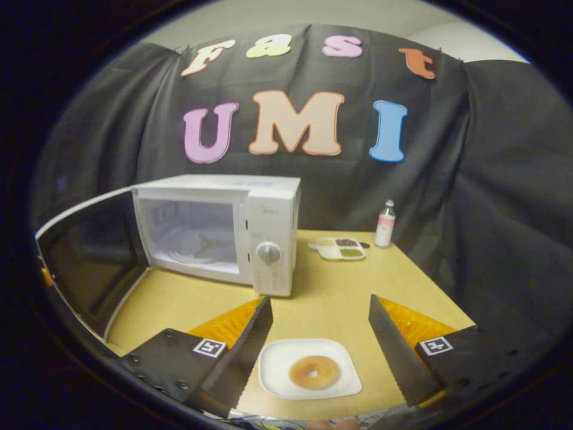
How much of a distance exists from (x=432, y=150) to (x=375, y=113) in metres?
0.306

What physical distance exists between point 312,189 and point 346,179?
0.142 meters

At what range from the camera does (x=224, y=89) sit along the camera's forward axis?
651 millimetres

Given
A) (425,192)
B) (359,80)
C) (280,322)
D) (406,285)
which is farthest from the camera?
(425,192)

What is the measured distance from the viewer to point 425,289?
0.352m

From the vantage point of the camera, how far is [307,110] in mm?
654

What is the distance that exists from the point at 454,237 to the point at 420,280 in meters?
0.480

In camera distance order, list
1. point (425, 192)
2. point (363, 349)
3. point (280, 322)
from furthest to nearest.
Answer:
point (425, 192), point (280, 322), point (363, 349)

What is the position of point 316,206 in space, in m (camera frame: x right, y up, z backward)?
(0.121, 0.037, -0.763)

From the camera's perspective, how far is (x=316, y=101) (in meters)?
0.639

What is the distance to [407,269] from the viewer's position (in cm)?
45.6

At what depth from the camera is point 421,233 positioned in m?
0.739

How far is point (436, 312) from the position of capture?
26.8 centimetres

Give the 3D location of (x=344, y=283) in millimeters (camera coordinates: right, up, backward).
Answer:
(135, -190, -423)

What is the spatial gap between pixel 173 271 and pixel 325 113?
2.629 ft

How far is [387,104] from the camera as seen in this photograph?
0.593 metres

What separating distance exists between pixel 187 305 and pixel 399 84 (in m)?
1.137

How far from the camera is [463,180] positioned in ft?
1.880

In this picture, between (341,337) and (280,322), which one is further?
(280,322)

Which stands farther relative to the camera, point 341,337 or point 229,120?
point 229,120

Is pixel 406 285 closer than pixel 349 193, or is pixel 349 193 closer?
pixel 406 285

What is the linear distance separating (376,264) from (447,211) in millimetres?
555

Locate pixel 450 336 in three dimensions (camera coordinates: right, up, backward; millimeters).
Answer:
(79, -71, -49)
